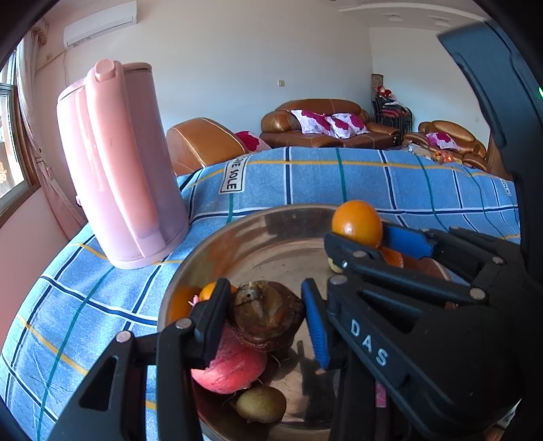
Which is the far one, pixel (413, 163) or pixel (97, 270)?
pixel (413, 163)
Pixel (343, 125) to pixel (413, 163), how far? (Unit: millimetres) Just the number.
2418
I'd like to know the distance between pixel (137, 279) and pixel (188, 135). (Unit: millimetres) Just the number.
1096
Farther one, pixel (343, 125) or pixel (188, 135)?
pixel (343, 125)
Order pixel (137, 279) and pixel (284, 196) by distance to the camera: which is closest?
pixel (137, 279)
